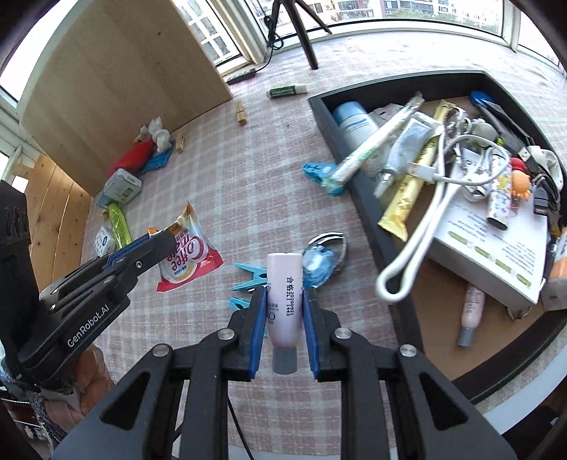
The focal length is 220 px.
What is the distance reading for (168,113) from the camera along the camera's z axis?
35.0 cm

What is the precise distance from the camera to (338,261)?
183 millimetres

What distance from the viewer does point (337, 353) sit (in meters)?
0.071

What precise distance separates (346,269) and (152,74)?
0.459 meters

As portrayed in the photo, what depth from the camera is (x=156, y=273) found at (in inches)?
10.94

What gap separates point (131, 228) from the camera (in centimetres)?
33.7

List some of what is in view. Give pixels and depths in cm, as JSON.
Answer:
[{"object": "pale pink tube", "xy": [284, 297], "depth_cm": 11.0}]

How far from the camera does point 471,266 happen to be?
0.388 feet

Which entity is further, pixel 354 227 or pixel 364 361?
pixel 354 227

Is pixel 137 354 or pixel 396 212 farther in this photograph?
pixel 137 354

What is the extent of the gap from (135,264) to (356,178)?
177 millimetres

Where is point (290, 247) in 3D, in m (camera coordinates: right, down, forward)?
(0.006, 0.012, 0.223)

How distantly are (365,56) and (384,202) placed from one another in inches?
13.44

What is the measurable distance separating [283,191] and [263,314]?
0.568 ft

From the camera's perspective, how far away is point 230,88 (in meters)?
0.374

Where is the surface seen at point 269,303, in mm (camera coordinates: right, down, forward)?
(-8, 36, 111)

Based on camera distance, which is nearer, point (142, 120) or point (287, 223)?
point (287, 223)

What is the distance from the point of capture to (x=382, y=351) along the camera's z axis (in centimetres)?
6.9
